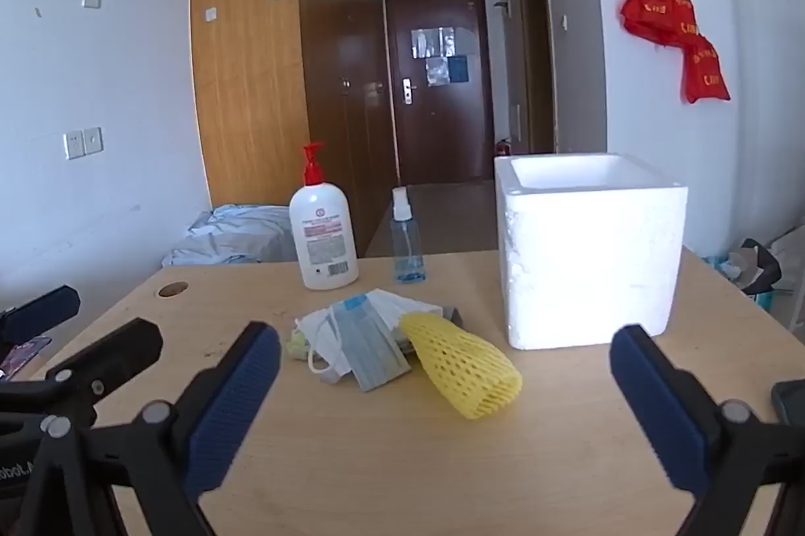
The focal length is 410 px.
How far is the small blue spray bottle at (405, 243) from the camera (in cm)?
55.9
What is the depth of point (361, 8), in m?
2.771
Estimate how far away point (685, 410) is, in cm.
6.3
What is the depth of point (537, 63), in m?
2.760
